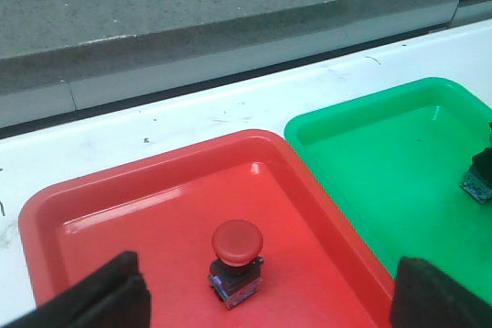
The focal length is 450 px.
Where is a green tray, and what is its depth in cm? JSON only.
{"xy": [390, 152], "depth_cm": 52.6}
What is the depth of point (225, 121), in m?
0.537
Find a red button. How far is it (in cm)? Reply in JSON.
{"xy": [236, 240], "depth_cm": 33.2}
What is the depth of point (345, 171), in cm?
49.7
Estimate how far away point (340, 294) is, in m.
0.393
